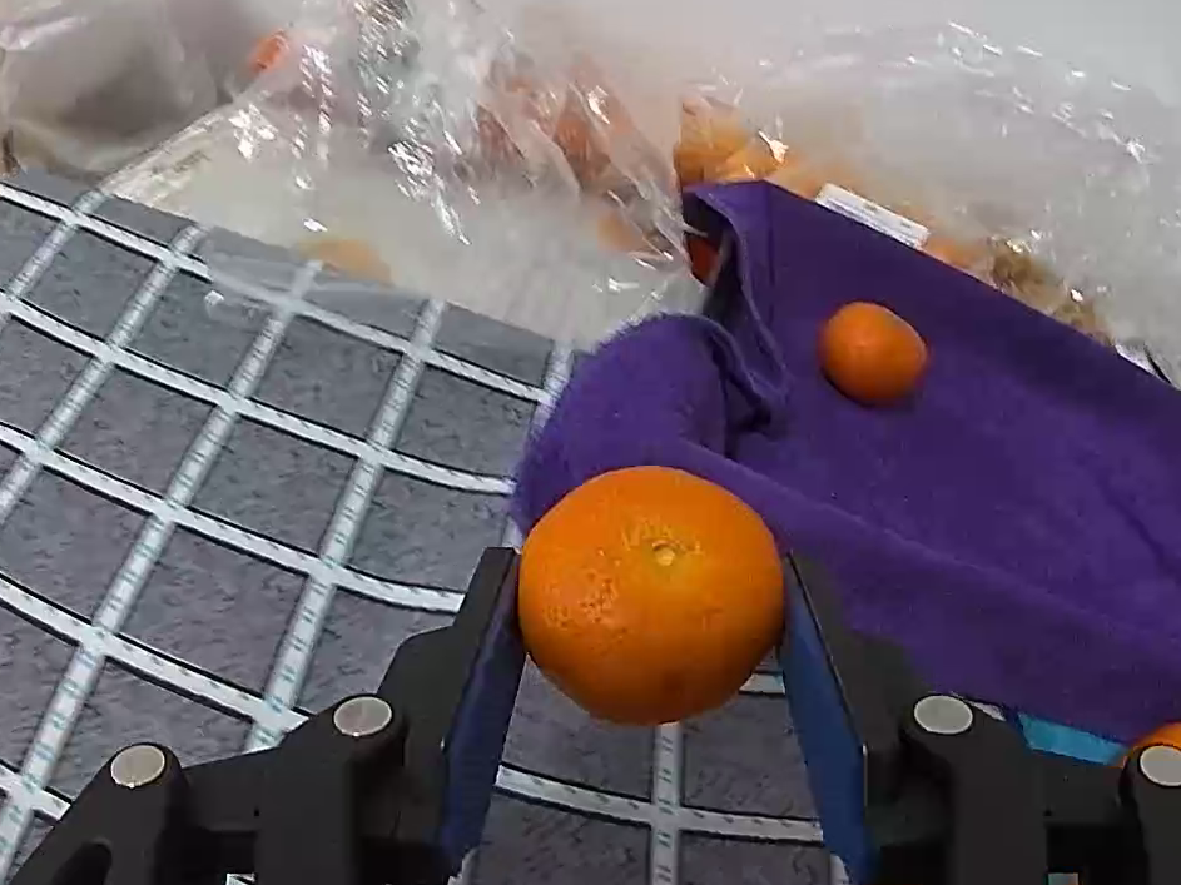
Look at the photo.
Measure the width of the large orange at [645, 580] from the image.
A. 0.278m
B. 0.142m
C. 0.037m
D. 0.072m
C.
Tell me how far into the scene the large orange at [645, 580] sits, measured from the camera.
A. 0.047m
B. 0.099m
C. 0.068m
B.
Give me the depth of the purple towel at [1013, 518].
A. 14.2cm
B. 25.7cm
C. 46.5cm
B.
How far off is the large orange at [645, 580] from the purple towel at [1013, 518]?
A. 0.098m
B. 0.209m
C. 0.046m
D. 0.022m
B.
